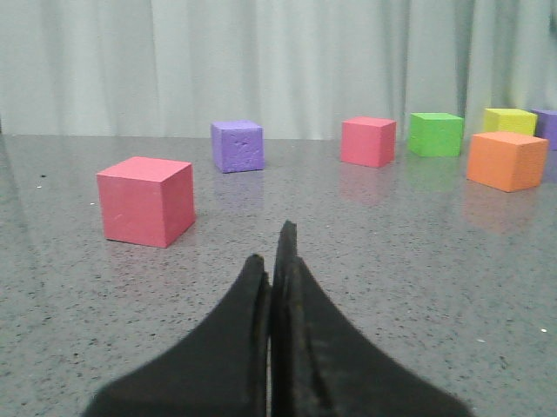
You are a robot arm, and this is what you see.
Horizontal move in the image needed to bring the red cube at (368, 136) to the block at (145, 193): left.
the depth move for the red cube at (368, 136) to reach the block at (145, 193), relative to the camera, is closer
